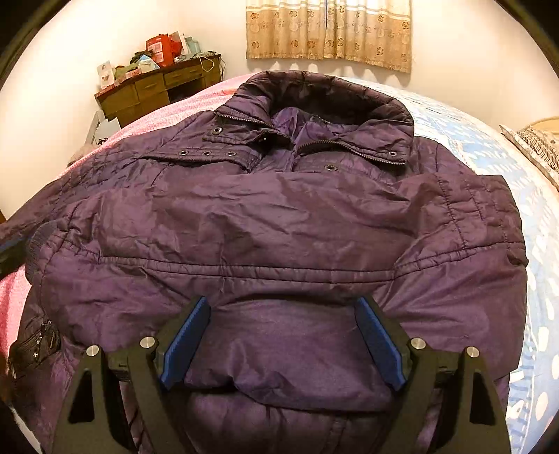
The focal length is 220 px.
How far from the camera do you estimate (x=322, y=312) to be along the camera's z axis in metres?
0.105

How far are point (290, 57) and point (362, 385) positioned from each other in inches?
84.51

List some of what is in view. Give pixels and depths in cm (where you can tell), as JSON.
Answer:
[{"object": "purple jacket", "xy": [280, 224], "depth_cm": 11.9}, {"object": "bed", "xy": [489, 147]}]

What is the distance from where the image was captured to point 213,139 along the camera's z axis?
0.226 metres

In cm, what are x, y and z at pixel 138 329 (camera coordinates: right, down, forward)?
(-8.1, 4.9, 9.7)

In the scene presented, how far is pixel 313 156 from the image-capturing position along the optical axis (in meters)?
0.194

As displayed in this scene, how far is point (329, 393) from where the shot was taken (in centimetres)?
7.0

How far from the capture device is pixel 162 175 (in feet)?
0.618

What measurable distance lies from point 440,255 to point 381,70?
2008 mm

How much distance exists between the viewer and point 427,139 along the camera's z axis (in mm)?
184

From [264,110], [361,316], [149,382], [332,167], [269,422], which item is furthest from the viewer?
[264,110]

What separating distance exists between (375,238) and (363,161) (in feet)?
0.324

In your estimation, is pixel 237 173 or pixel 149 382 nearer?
pixel 149 382

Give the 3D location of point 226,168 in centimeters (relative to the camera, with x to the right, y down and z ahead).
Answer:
(-5.1, -7.0, 19.1)

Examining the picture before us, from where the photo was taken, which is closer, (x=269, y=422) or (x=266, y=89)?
(x=269, y=422)

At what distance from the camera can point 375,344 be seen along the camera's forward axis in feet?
0.256

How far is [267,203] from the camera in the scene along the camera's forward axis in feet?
0.414

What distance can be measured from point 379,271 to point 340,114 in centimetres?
23.8
